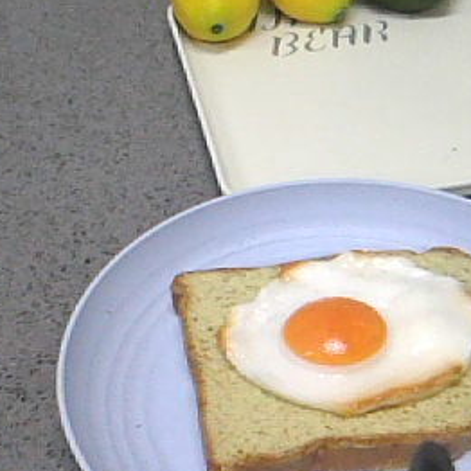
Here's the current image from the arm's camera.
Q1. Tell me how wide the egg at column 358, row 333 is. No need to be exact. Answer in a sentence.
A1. The real-world width of the egg at column 358, row 333 is close to 9 cm.

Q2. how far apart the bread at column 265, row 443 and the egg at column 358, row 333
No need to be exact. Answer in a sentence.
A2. The Euclidean distance from the bread at column 265, row 443 to the egg at column 358, row 333 measures 6 cm.

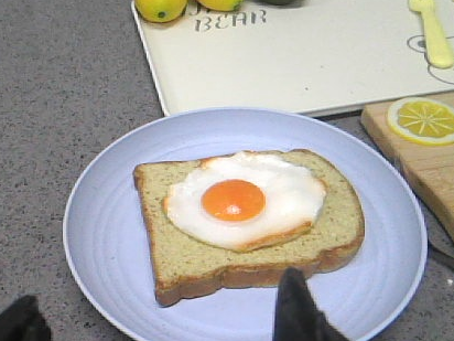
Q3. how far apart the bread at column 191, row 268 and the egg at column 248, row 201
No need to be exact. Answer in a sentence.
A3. The Euclidean distance from the bread at column 191, row 268 to the egg at column 248, row 201 measures 6 cm.

